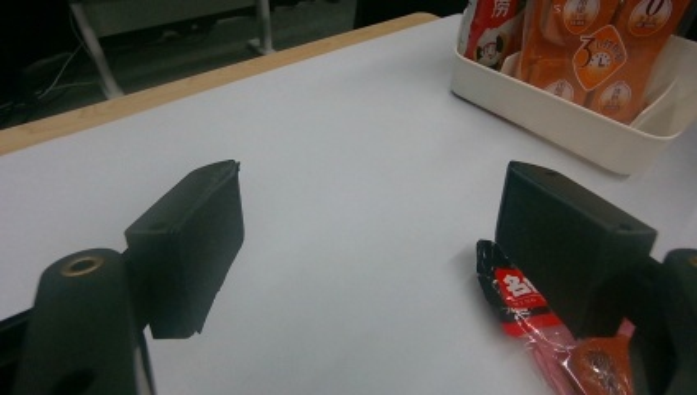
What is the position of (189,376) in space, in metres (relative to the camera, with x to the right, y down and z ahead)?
(-0.088, 0.098, 0.196)

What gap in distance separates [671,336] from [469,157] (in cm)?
30.3

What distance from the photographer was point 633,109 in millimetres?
371

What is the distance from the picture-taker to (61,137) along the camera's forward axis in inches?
12.86

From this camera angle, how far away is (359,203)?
11.69 inches

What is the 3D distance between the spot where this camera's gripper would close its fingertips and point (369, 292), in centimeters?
15.0

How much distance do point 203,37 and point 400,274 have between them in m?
2.138

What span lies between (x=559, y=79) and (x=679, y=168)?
0.153 metres

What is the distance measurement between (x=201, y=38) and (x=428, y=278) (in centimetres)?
213.3

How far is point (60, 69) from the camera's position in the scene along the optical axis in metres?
1.580

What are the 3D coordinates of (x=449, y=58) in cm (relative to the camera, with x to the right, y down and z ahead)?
(14.3, -19.7, 50.2)

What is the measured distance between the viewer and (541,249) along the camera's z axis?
3.53 inches

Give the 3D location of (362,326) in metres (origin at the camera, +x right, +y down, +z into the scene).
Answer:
(0.009, 0.081, 0.224)

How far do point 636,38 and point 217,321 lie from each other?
1.455 ft

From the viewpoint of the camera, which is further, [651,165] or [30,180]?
[651,165]

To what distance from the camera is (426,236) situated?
0.913 ft

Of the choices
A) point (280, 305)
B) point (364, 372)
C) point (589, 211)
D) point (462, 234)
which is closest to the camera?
point (589, 211)

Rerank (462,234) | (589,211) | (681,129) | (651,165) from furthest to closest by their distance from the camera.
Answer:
(651,165), (681,129), (462,234), (589,211)

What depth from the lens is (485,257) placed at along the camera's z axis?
248mm

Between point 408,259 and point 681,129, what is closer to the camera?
point 408,259

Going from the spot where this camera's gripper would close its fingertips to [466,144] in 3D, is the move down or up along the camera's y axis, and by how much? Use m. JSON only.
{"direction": "up", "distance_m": 0.051}

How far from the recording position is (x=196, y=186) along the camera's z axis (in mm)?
86

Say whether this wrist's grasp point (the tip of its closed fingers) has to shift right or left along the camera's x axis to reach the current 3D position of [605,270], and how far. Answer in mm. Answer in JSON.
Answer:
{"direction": "right", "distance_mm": 49}

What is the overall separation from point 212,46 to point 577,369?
83.01 inches

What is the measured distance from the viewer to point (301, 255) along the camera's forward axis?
257 millimetres

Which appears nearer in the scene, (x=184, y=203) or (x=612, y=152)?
(x=184, y=203)

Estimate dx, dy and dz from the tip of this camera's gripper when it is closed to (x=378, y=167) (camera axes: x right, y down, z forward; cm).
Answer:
(2.4, -2.4, 22.3)
